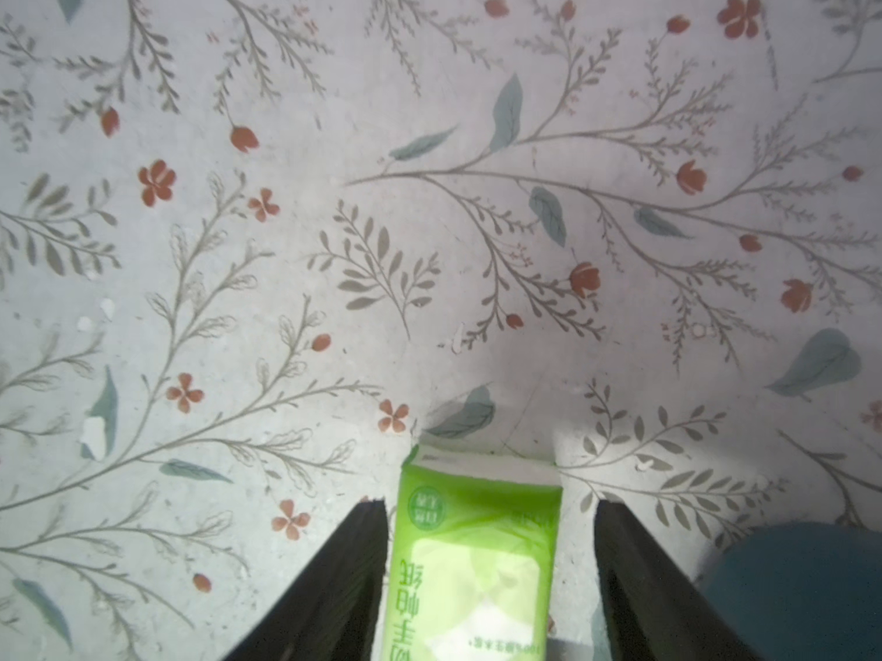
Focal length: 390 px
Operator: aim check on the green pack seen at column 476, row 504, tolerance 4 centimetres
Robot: Yep
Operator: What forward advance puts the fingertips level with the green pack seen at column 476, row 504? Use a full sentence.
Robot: The remaining forward travel before the fingers are even with the green pack seen at column 476, row 504 is 0.7 inches.
